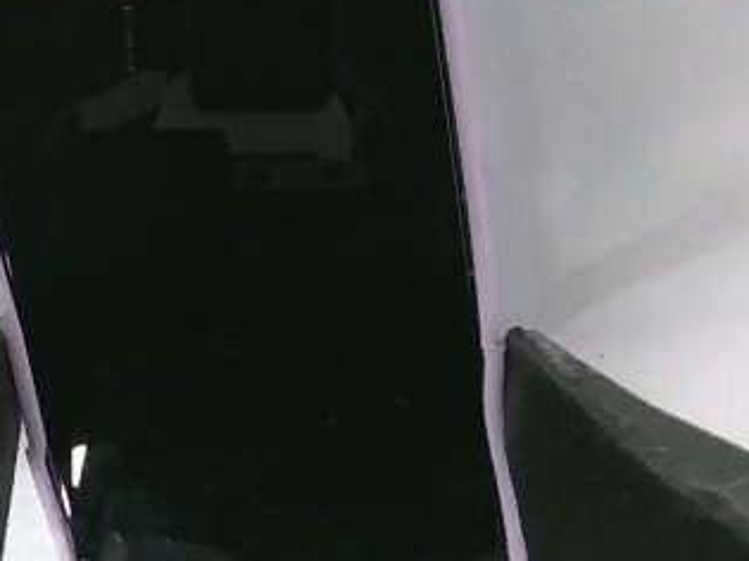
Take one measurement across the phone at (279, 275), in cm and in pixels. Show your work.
Real span ≈ 7.2 cm
Endpoints: (6, 324), (477, 241)
Span in the image = √((477 − 6)² + (324 − 241)²) = 478 px
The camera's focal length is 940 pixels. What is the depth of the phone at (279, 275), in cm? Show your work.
Distance from the camera = focal length × real span / span in the image = 940 × 7.2 / 478 = 14.2 cm
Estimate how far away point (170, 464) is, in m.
0.147
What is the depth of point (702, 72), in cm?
15.6
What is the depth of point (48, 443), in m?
0.146
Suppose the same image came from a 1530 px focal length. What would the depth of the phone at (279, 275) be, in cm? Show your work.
Distance from the camera = focal length × real span / span in the image = 1530 × 7.2 / 478 = 23.0 cm
